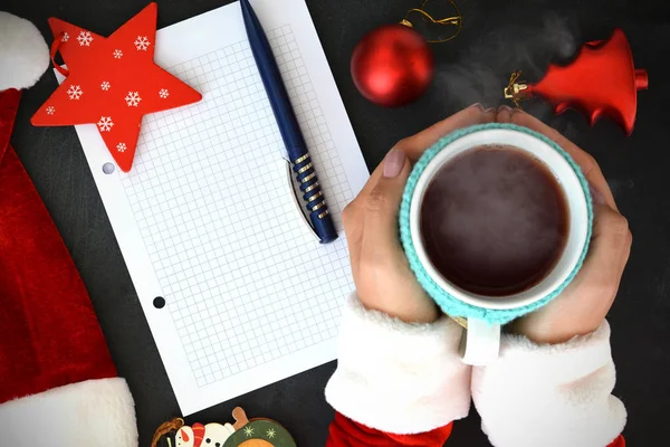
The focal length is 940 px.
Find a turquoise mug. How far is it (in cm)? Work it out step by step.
Position in the image: (525, 300)
Endpoints: (471, 362), (516, 127)
Size in the image = sqrt((516 - 471)^2 + (362 - 127)^2) = 239 px
Actual size ≈ 10.3 cm
Depth = focal length * actual size / size in the image = 940 * 10.3 / 239 = 40.5 cm
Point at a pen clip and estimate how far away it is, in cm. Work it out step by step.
Position in the image: (297, 201)
Endpoints: (284, 160), (317, 241)
Size in the image = sqrt((317 - 284)^2 + (241 - 160)^2) = 87 px
Actual size ≈ 5.3 cm
Depth = focal length * actual size / size in the image = 940 * 5.3 / 87 = 57.3 cm
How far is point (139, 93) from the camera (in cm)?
56.6
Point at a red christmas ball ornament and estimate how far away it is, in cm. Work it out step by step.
Position in the image: (392, 65)
Endpoints: (359, 91), (424, 39)
Size in the image = sqrt((424 - 359)^2 + (91 - 39)^2) = 83 px
Actual size ≈ 4.7 cm
Depth = focal length * actual size / size in the image = 940 * 4.7 / 83 = 53.2 cm
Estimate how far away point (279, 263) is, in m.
0.570
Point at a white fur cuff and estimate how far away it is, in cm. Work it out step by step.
Position in the image: (399, 372)
Endpoints: (340, 351), (469, 398)
Size in the image = sqrt((469 - 340)^2 + (398 - 351)^2) = 137 px
Actual size ≈ 7.3 cm
Depth = focal length * actual size / size in the image = 940 * 7.3 / 137 = 50.1 cm
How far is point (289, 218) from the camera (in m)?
0.569
